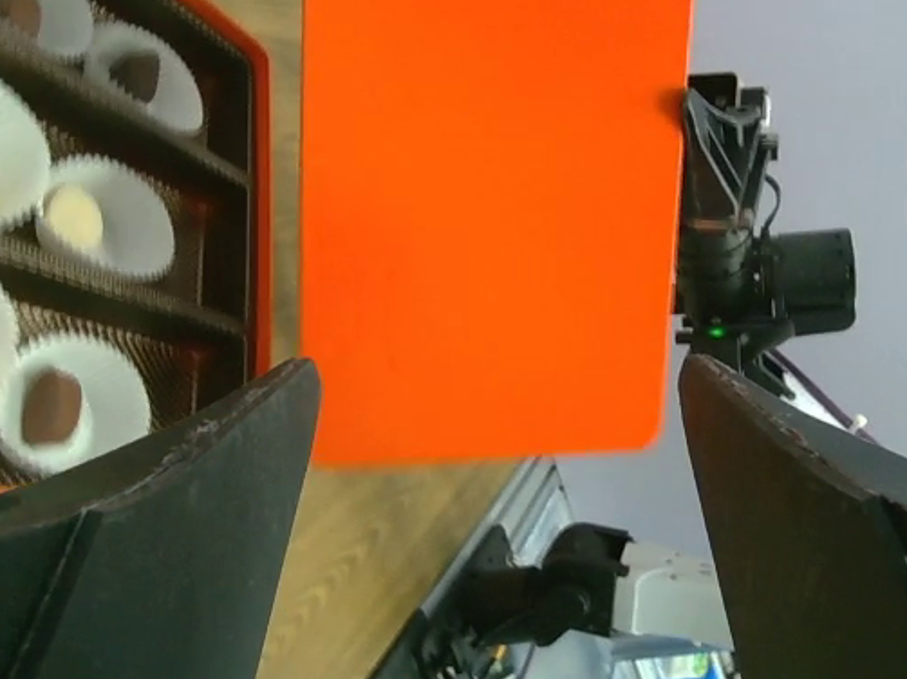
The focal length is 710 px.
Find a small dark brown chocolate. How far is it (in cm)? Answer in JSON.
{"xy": [51, 410], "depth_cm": 32.0}
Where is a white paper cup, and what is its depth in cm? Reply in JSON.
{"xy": [114, 399], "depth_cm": 34.9}
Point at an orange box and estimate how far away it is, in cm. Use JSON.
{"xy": [196, 327], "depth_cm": 39.2}
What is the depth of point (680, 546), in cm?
88.2
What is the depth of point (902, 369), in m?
0.76
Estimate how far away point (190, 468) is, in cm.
9.1
